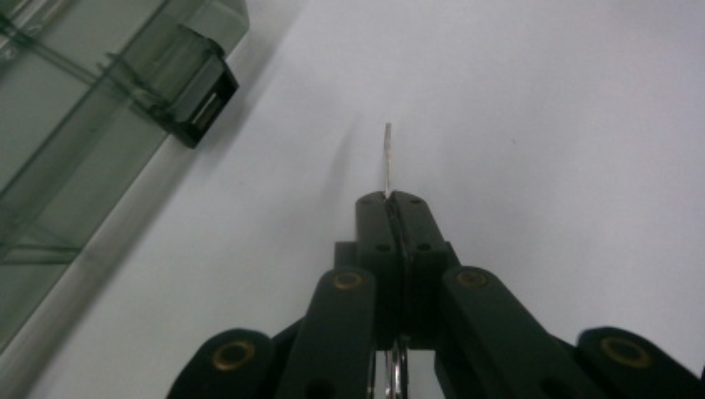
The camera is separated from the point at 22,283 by 9.1 cm.
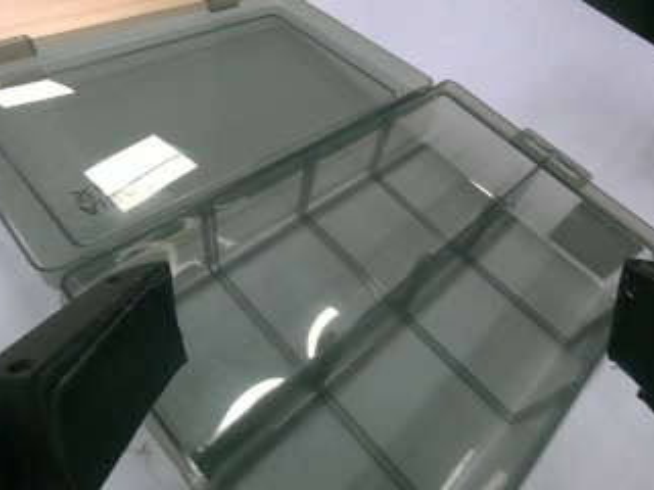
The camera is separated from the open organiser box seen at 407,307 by 19.1 cm.
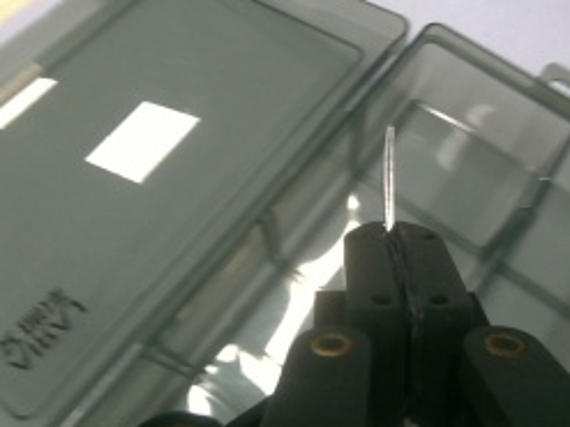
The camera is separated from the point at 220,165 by 20.5 cm.
